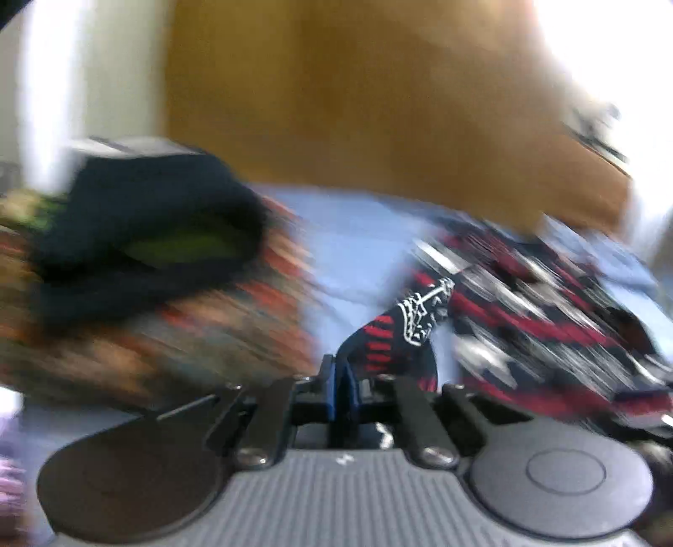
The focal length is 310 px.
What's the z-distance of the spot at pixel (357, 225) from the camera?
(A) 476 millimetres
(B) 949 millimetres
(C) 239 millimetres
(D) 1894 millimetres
A

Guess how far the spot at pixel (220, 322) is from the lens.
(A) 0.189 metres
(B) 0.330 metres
A

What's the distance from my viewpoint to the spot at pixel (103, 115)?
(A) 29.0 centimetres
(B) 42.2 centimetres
B

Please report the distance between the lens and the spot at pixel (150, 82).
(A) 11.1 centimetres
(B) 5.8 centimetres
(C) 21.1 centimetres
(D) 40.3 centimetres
D

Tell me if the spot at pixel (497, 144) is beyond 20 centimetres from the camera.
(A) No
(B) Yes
B

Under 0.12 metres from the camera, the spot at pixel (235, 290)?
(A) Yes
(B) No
B

